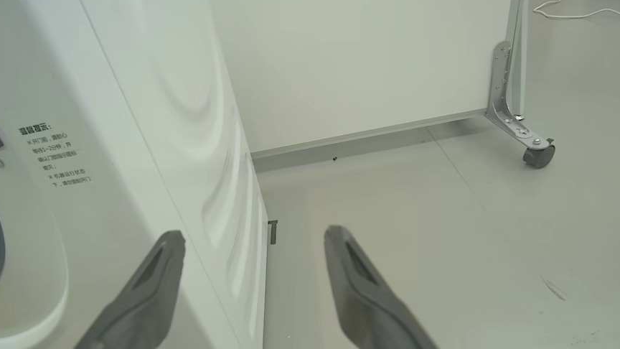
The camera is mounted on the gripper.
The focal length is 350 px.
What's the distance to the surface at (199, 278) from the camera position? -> 33.2 cm
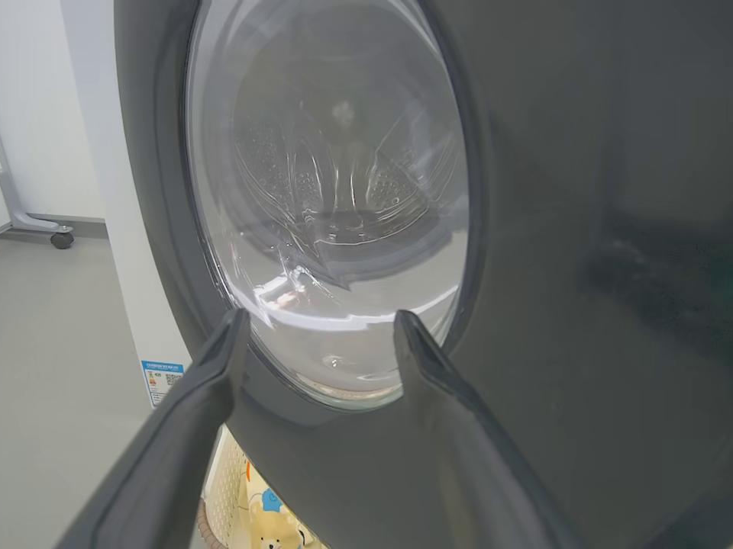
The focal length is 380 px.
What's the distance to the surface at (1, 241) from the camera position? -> 104.8 cm
